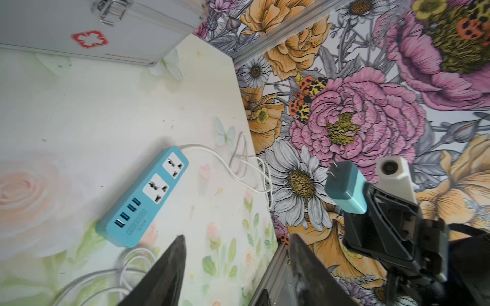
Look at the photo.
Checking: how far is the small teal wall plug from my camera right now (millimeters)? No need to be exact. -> 179 mm.
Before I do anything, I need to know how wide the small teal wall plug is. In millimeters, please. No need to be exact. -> 43 mm.
